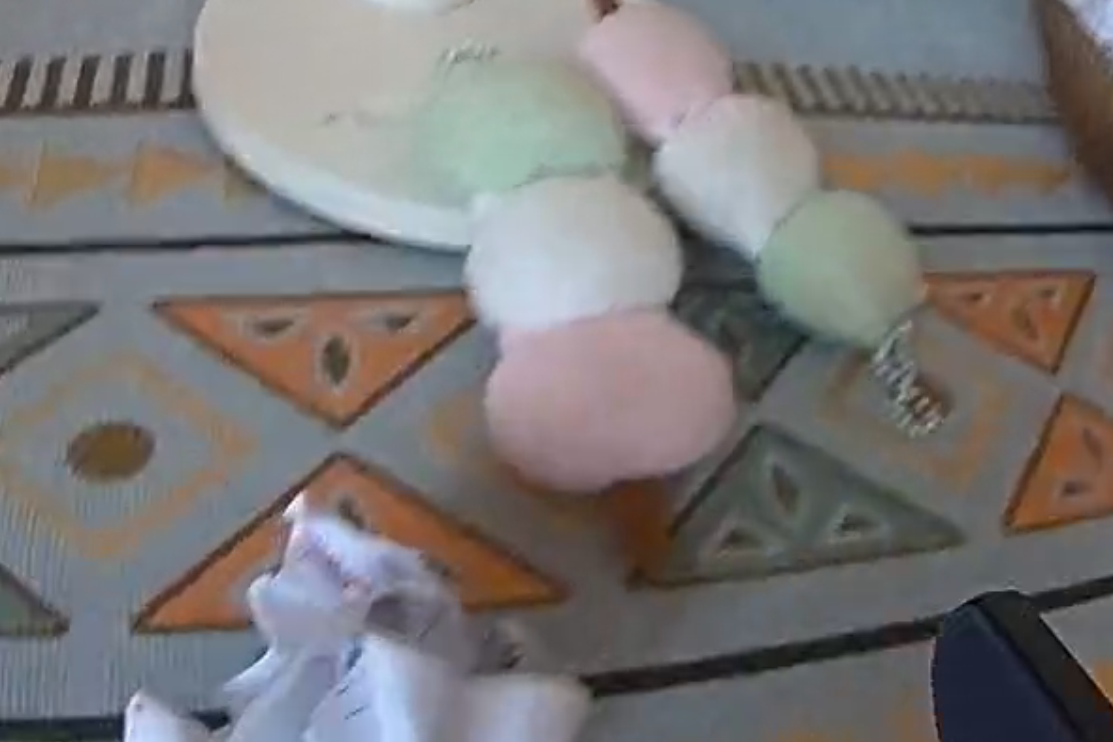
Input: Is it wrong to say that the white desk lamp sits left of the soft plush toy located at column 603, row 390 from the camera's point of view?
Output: no
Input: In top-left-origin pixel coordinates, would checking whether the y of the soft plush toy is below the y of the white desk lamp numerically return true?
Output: no
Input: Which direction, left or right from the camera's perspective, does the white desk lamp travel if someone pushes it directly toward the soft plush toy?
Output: right
